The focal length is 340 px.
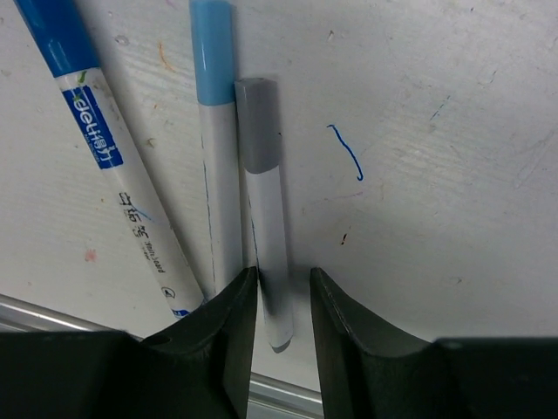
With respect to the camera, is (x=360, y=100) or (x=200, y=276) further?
(x=200, y=276)

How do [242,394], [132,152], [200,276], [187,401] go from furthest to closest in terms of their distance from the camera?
1. [200,276]
2. [132,152]
3. [242,394]
4. [187,401]

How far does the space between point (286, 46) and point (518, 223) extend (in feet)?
0.344

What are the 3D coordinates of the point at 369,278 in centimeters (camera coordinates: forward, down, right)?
(14.7, 2.7, 3.6)

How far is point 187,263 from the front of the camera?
5.96 inches

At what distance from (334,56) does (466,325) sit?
12.7 centimetres

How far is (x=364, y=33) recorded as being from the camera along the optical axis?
105mm

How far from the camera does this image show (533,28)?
9.8 centimetres

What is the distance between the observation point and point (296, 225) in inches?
5.50

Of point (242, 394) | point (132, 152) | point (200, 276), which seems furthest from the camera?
point (200, 276)

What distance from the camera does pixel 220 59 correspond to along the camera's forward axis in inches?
4.24

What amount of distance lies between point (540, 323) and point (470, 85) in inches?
4.27

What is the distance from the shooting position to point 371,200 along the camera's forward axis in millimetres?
130

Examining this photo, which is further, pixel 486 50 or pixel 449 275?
pixel 449 275

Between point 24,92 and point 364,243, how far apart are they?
0.144 m

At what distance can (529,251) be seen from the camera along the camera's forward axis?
5.15 inches

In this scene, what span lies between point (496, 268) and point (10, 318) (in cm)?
24.7

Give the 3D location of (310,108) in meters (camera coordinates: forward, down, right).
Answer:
(0.117, -0.036, 0.008)

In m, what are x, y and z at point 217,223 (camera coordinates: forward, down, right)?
(0.133, 0.003, -0.026)

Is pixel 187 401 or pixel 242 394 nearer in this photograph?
pixel 187 401

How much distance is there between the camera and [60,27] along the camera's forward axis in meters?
0.105

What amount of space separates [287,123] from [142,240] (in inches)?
2.89

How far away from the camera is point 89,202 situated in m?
0.149
